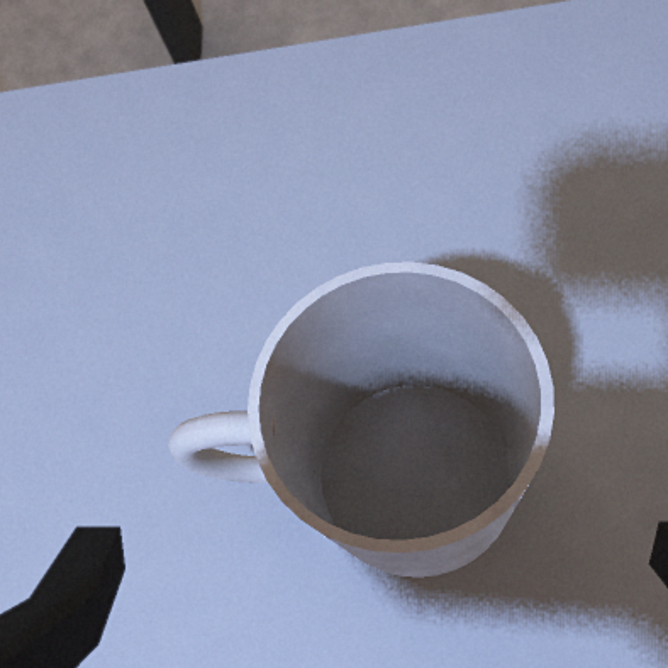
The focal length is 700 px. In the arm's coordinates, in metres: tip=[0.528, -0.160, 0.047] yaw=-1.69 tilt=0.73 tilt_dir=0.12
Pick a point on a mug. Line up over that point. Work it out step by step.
Mug: pixel (390, 416)
Going straight down, the gripper lands at: (416, 579)
Error right in the picture ≈ -0.005 m
Error up in the picture ≈ 0.062 m
Picture right, in the arm's axes = (cos(yaw), sin(yaw)) = (cos(-1.69), sin(-1.69)) = (-0.119, -0.993)
Picture up, in the arm's axes = (-sin(yaw), cos(yaw)) = (0.993, -0.119)
Move = error right · picture right + error up · picture up = -0.005 · (-0.119, -0.993) + 0.062 · (0.993, -0.119) = (0.062, -0.002) m
Target = tip + move = (0.528, -0.160) + (0.062, -0.002) = (0.590, -0.162) m
Distance to move = √(0.062² + (-0.002)²) = 0.062 m
Lined up already (within 0.02 m)? 0.062 ≥ 0.02, so no
